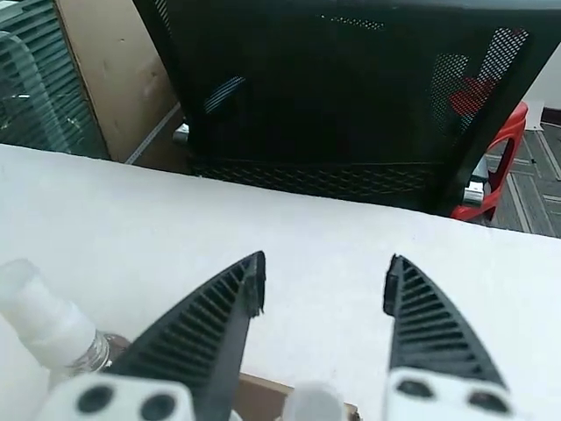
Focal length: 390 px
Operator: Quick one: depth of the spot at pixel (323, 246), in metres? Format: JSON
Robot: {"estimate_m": 0.376}
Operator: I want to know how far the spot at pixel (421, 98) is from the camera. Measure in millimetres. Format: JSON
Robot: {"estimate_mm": 500}
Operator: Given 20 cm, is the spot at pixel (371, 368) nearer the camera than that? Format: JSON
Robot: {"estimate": false}
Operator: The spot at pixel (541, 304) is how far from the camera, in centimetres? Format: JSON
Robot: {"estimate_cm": 34.7}
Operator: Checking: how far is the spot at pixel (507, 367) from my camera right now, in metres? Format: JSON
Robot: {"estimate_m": 0.303}
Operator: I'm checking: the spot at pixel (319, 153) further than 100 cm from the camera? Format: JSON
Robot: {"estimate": false}
